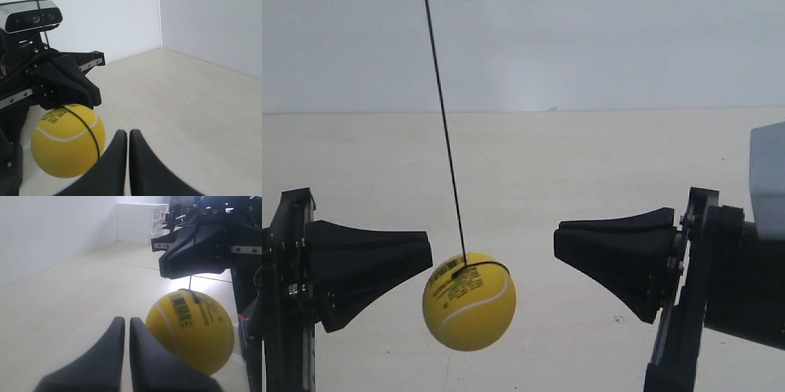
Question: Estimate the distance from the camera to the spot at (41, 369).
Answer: About 36.9 centimetres from the camera.

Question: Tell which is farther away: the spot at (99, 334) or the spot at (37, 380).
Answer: The spot at (99, 334) is further.

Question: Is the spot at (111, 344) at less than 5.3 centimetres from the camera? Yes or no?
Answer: No.

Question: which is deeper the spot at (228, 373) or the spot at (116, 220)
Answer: The farther one is the spot at (116, 220).

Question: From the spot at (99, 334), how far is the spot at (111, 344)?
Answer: It's about 39.3 centimetres.

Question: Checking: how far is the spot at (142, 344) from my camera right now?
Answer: Around 8.4 centimetres.

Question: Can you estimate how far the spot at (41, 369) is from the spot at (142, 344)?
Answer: About 35.4 centimetres.

